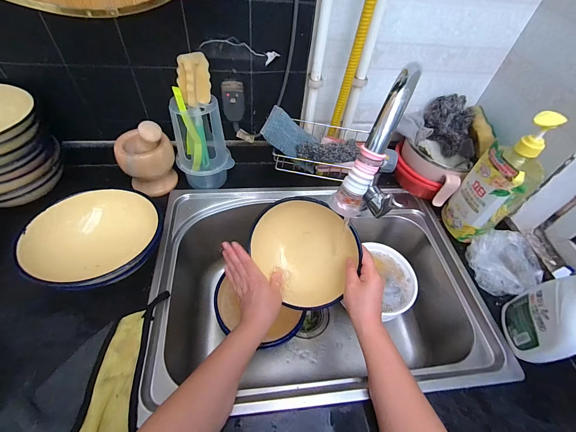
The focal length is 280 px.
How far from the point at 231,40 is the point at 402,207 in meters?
0.491

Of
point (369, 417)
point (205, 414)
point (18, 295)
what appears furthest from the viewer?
point (18, 295)

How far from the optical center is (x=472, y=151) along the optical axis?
63.3 cm

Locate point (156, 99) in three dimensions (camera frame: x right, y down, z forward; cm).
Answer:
(-26.5, -23.4, 57.3)

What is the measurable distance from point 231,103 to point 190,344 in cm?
48.3

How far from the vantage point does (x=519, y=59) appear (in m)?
0.555

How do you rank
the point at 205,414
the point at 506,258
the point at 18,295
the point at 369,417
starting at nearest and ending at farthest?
the point at 205,414 < the point at 369,417 < the point at 18,295 < the point at 506,258

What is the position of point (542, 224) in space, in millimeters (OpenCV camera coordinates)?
(559, 19, 625)

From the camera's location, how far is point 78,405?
365 millimetres

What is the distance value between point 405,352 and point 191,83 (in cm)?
66.0

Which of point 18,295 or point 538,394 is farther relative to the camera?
point 18,295

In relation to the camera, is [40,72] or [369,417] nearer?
[369,417]

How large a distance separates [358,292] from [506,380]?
258mm

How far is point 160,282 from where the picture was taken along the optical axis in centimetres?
48.5

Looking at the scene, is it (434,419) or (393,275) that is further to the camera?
(393,275)

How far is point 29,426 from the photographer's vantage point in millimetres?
347

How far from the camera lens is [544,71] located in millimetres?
514

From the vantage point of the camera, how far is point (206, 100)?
0.524 metres

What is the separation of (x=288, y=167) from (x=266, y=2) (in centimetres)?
27.1

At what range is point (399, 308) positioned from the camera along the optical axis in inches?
22.56

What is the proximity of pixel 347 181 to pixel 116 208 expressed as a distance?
385mm

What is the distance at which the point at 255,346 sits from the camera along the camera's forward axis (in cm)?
42.6

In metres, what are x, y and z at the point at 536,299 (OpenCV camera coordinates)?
(0.379, 0.128, 0.435)
